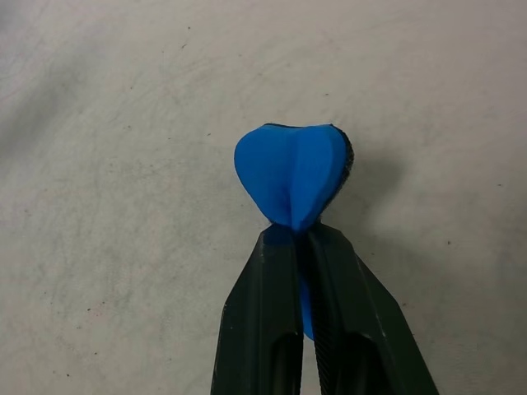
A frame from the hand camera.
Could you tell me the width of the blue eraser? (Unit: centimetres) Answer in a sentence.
I'd say 3.1 cm.

